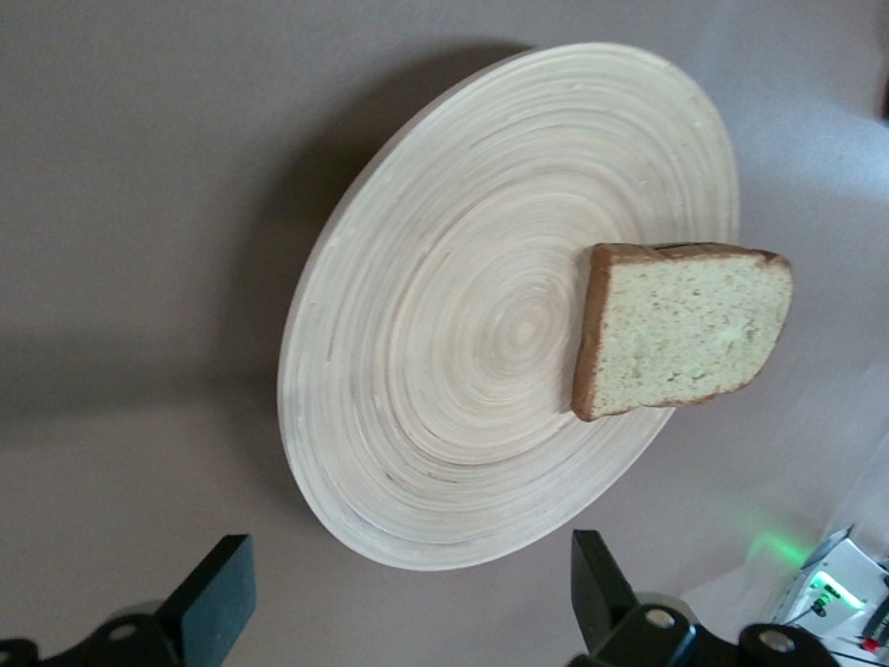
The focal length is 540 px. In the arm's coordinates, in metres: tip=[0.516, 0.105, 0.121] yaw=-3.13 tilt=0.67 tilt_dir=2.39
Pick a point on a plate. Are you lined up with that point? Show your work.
Plate: at (459, 320)
Where the gripper would land if it went straight down: (319, 396)
Offset right in the picture ~ 0.086 m
Offset up in the picture ~ 0.001 m
Picture right, in the arm's axes = (cos(yaw), sin(yaw)) = (cos(-3.13), sin(-3.13)) = (-1.000, -0.012)
Picture up, in the arm's axes = (-sin(yaw), cos(yaw)) = (0.012, -1.000)
Move = offset right * picture right + offset up * picture up = 0.086 * (-1.000, -0.012) + 0.001 * (0.012, -1.000) = (-0.086, -0.002) m
Target = tip + move = (0.516, 0.105) + (-0.086, -0.002) = (0.430, 0.103) m
Length of the move = sqrt((-0.086)**2 + (-0.002)**2) = 0.086 m
Lined up (within 0.02 m)? 0.086 >= 0.02, so no
